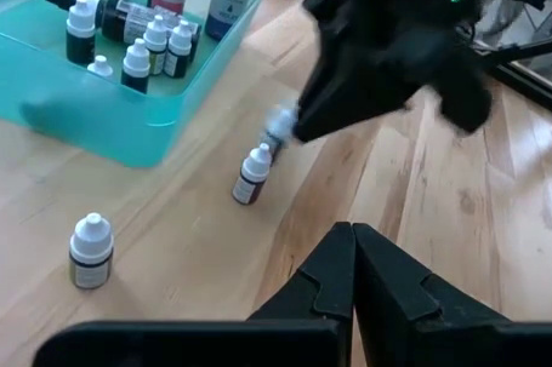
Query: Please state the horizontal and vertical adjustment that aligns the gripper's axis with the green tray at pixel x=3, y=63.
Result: Left: 19.4 centimeters, then up: 4.0 centimeters.
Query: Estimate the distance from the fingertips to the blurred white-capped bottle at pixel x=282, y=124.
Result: 17.3 centimeters.
